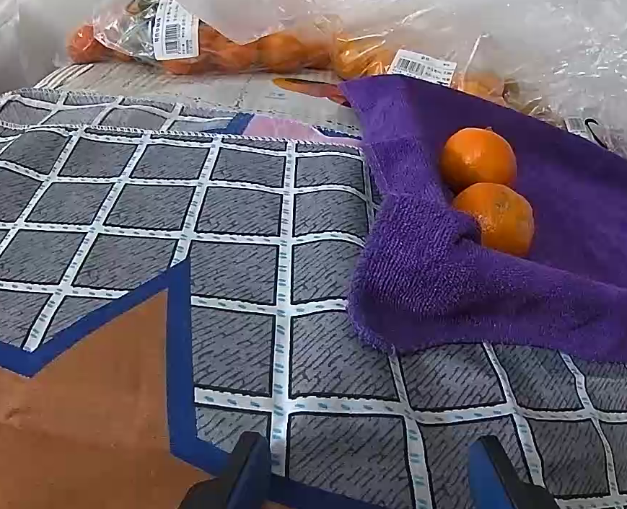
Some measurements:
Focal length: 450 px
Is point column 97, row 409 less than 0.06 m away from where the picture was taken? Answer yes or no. No
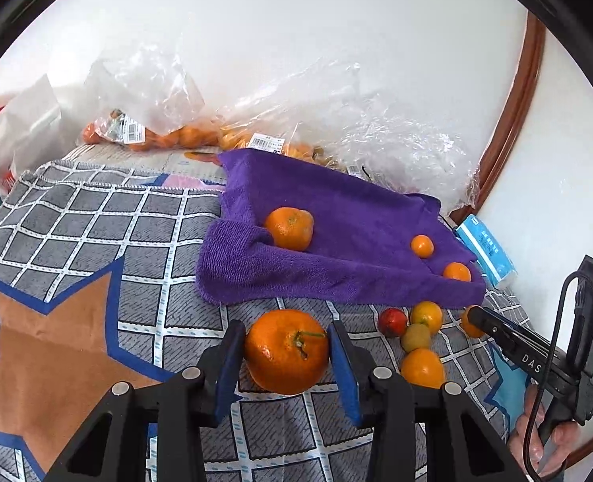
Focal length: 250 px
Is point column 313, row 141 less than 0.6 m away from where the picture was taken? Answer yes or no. Yes
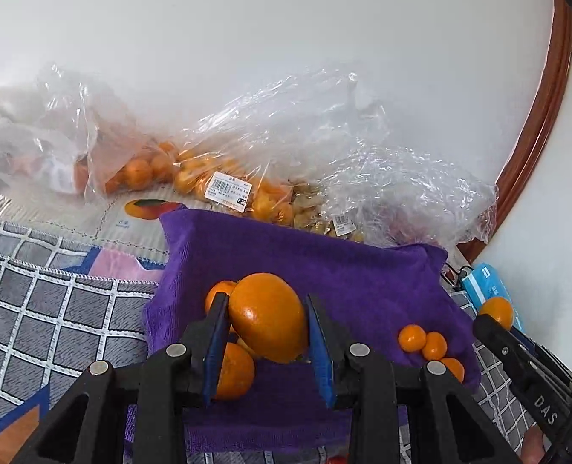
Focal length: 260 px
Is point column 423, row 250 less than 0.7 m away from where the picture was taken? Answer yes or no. Yes
